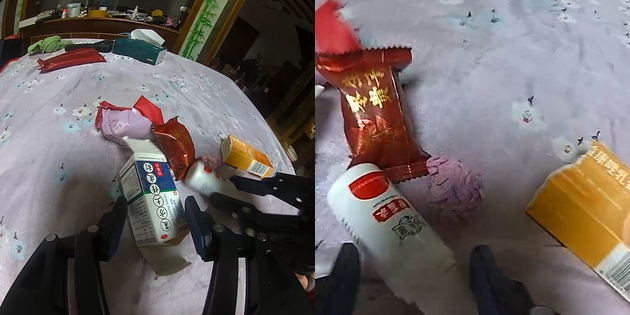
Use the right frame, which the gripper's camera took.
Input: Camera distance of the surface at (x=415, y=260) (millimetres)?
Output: roughly 111 millimetres
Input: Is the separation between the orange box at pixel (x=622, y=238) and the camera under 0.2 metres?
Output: yes
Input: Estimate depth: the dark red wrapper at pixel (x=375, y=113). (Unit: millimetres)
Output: roughly 144 millimetres
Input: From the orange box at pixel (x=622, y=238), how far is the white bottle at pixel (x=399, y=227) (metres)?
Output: roughly 0.099 metres
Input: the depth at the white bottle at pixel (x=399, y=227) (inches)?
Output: roughly 4.6 inches
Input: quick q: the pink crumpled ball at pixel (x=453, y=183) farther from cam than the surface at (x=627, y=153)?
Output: no
